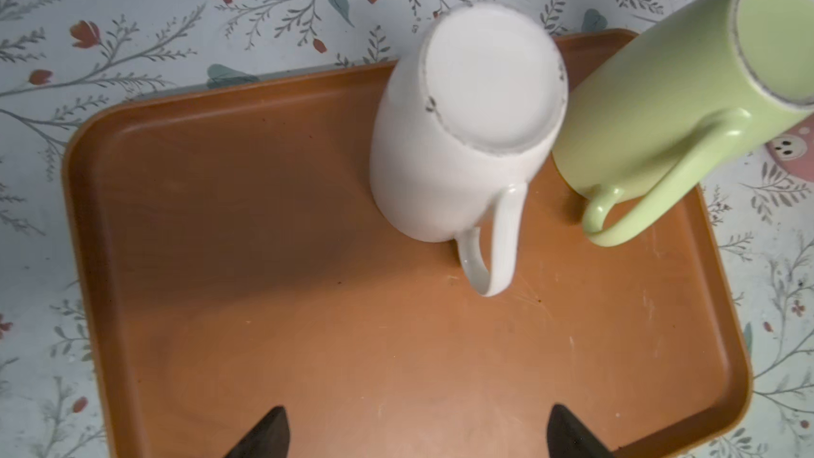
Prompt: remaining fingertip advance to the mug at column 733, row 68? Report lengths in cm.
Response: 7.6 centimeters

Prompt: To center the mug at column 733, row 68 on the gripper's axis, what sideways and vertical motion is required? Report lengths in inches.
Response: 4.8 inches right, 3.4 inches up

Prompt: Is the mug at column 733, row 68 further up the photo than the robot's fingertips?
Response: yes

